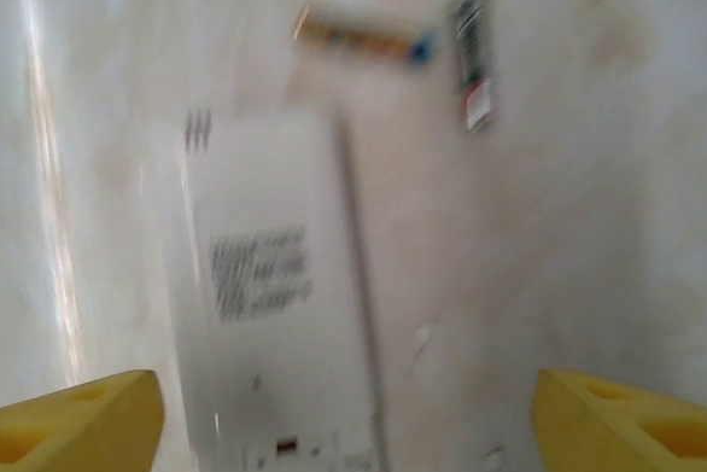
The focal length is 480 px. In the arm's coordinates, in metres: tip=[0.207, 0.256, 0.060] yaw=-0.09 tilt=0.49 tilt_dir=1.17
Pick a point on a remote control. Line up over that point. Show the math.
Remote control: pixel (279, 307)
Going straight down, the gripper lands at: (323, 342)
Gap right in the picture ≈ -0.012 m
Gap up in the picture ≈ 0.010 m
Picture right, in the arm's axes = (cos(yaw), sin(yaw)) = (cos(-0.09), sin(-0.09)) = (0.996, -0.090)
Picture up, in the arm's axes = (-sin(yaw), cos(yaw)) = (0.090, 0.996)
Move = gap right · picture right + gap up · picture up = -0.012 · (0.996, -0.090) + 0.010 · (0.090, 0.996) = (-0.011, 0.011) m
New position = tip + move = (0.207, 0.256) + (-0.011, 0.011) = (0.196, 0.267) m
Length of the move = √((-0.011)² + 0.011²) = 0.016 m
Lined up before the move (within 0.02 m)? 0.016 < 0.02, so yes
